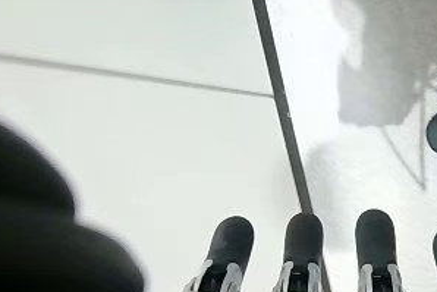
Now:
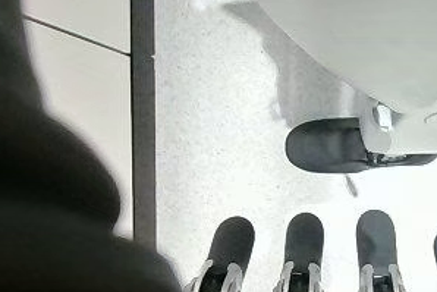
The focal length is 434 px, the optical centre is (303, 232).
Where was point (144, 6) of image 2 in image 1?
[271, 51]
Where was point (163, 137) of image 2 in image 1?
[309, 163]
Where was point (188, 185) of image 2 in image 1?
[341, 201]
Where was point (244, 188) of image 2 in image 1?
[395, 190]
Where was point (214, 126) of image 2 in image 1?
[354, 140]
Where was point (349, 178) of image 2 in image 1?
out of view
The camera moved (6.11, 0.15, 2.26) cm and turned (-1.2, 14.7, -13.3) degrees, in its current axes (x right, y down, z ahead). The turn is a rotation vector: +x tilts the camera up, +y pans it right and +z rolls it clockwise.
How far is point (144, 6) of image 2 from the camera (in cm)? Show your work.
Match in image 1: (271, 51)
Lens distortion: small
Corrected for the turn = (271, 51) rotated by (1.2, -14.7, 13.3) degrees = (202, 17)
Parallax in x = 202 - 144 = 58 px
Pixels from centre = 202 - 303 = -101 px
Depth = (focal length * move right - pixels from centre * move ahead) / parallax = (434 * 6.11 - (-101) * 2.26) / 58 = (2651.74 - (-228.26)) / 58 = 2880 / 58 = 49.7 cm
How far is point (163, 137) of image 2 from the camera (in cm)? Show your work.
Match in image 1: (309, 163)
Lens distortion: small
Corrected for the turn = (309, 163) rotated by (1.2, -14.7, 13.3) degrees = (214, 142)
Parallax in x = 214 - 163 = 51 px
Pixels from centre = 214 - 303 = -89 px
Depth = (focal length * move right - pixels from centre * move ahead) / parallax = (434 * 6.11 - (-89) * 2.26) / 51 = (2651.74 - (-201.14)) / 51 = 2852.88 / 51 = 55.9 cm
